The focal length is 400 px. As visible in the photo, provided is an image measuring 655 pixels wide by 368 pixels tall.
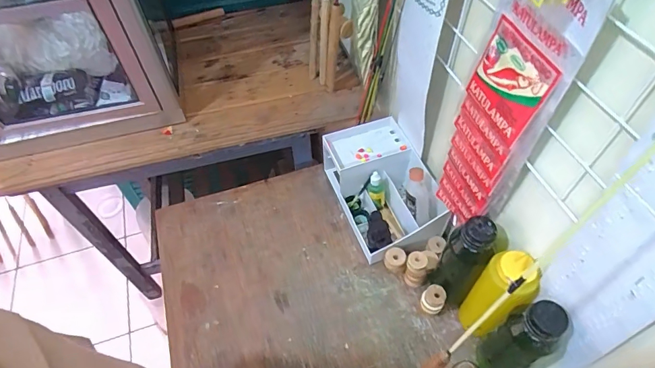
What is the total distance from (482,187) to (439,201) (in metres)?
0.153

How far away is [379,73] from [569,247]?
16.79 inches

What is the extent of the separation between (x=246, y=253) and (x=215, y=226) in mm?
88

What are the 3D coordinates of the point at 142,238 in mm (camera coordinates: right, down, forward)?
(-721, 211, 1569)

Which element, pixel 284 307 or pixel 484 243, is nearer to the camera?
pixel 484 243

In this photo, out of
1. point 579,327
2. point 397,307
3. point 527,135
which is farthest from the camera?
point 397,307

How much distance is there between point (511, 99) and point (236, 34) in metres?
0.763

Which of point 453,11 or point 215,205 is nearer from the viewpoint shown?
point 453,11

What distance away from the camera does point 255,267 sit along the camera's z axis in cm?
69.7

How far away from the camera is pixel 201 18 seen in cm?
101.4

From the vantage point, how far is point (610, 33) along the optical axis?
1.078ft

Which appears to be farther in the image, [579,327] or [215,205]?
[215,205]

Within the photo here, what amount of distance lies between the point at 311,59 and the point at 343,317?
53.0 centimetres

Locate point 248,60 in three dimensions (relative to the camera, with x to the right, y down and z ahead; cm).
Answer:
(-17.9, -27.9, 90.9)

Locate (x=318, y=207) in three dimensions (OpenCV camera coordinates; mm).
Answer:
(-17, 44, 763)

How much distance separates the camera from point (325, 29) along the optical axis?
30.68 inches

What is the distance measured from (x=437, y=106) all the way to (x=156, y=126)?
0.515 metres

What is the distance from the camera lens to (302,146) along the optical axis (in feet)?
2.852

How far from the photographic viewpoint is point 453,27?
510 millimetres

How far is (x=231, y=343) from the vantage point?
0.627 m

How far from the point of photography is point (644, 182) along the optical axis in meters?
0.316

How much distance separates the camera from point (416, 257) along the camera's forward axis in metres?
0.630

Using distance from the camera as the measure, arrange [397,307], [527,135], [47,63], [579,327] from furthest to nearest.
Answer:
1. [47,63]
2. [397,307]
3. [579,327]
4. [527,135]
